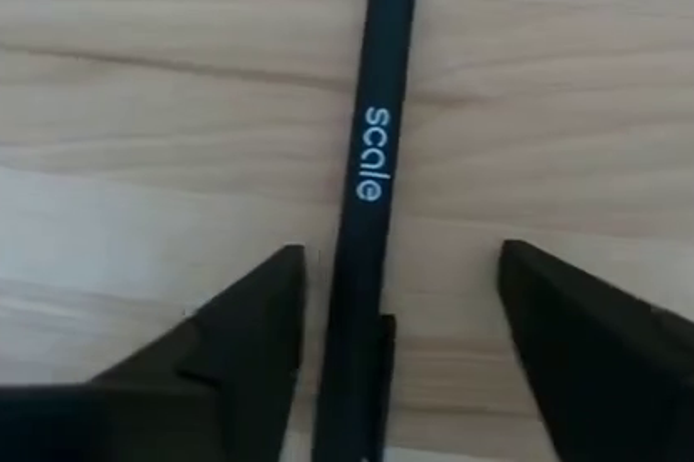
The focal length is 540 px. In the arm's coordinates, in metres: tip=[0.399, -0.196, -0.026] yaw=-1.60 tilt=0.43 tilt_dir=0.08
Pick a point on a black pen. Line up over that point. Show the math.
Black pen: at (371, 162)
Where the gripper would land: (399, 261)
Offset right in the image ≈ -0.006 m
Offset up in the image ≈ 0.019 m
Image right, in the arm's axes = (cos(yaw), sin(yaw)) = (cos(-1.60), sin(-1.60)) = (-0.029, -1.000)
Image up, in the arm's axes = (-sin(yaw), cos(yaw)) = (1.000, -0.029)
Move = offset right × image right + offset up × image up = -0.006 × (-0.029, -1.000) + 0.019 × (1.000, -0.029) = (0.019, 0.005) m
Goal = tip + move = (0.399, -0.196) + (0.019, 0.005) = (0.418, -0.191) m
Length of the move = √(0.019² + 0.005²) = 0.01965 m
Lined up before the move (within 0.02 m)? 0.01965 < 0.02, so yes
